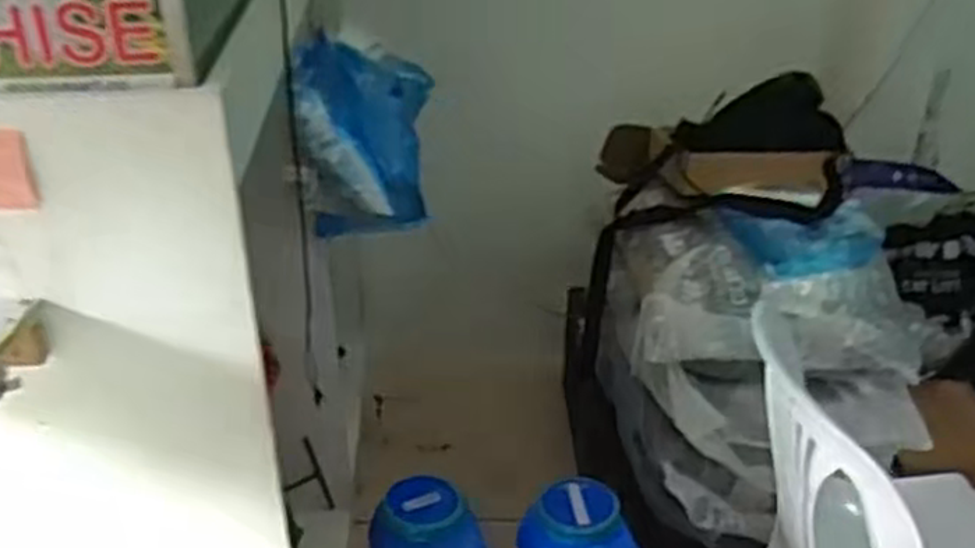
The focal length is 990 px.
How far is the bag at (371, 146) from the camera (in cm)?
149.5
